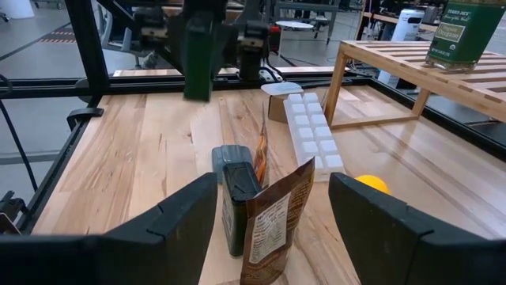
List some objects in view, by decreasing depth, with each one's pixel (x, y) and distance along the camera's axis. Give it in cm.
- white cylindrical container: [409, 20]; 191.8 cm
- small cardboard box: [276, 111]; 51.8 cm
- white ice cube tray: [311, 133]; 41.3 cm
- wooden slatted rack: [482, 89]; 26.2 cm
- dark green tin: [240, 184]; 24.3 cm
- brown snack bag: [273, 214]; 19.8 cm

